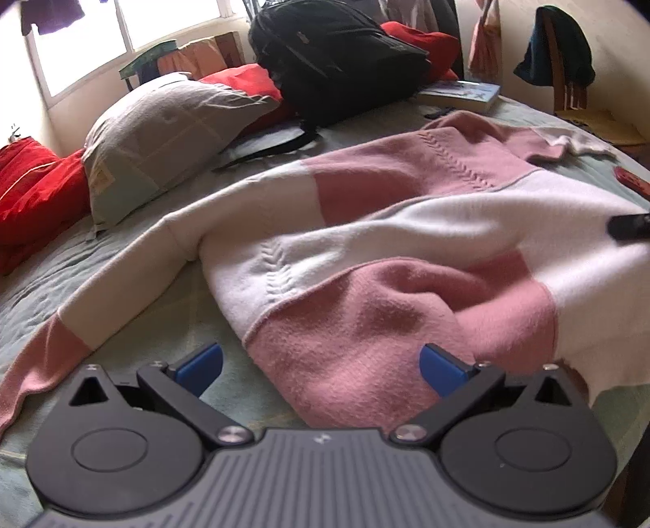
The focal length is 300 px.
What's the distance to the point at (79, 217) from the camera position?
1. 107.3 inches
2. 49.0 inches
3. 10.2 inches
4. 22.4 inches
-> 4.
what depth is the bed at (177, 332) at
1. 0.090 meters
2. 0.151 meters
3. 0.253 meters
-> 3.
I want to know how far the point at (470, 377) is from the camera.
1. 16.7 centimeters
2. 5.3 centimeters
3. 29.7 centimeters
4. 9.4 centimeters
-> 4.
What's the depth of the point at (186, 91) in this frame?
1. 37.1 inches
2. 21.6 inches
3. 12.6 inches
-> 2.
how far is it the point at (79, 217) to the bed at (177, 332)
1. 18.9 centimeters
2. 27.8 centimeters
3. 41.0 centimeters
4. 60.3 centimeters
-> 4.
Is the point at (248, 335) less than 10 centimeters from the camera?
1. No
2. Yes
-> 1.
